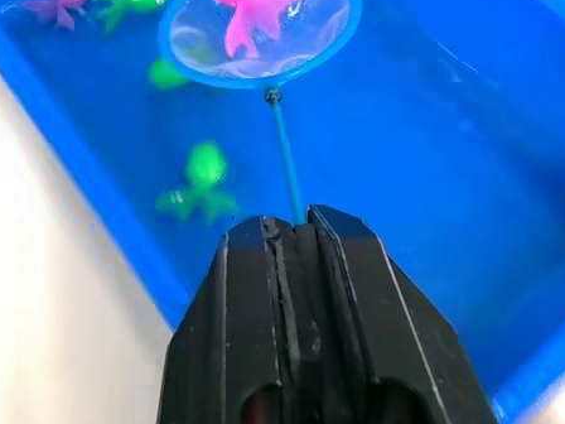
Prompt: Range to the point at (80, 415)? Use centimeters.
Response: about 21.5 centimeters

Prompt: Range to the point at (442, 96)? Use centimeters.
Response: about 25.3 centimeters

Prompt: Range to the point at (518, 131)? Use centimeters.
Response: about 24.1 centimeters

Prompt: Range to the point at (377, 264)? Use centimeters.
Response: about 6.9 centimeters

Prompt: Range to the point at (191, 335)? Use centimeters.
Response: about 6.2 centimeters

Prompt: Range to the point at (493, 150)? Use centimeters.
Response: about 24.0 centimeters

